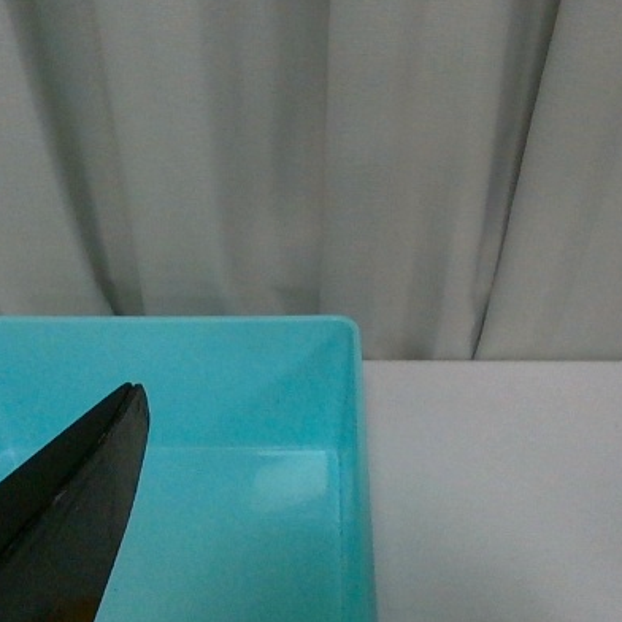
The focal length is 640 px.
Along the gripper's forward direction, how far do the fingertips have left to the turquoise bin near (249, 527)?
A. 74 centimeters
B. 16 centimeters
C. 35 centimeters
D. 8 centimeters
B

gripper to the turquoise bin: go left or go right?
A. right
B. left
B

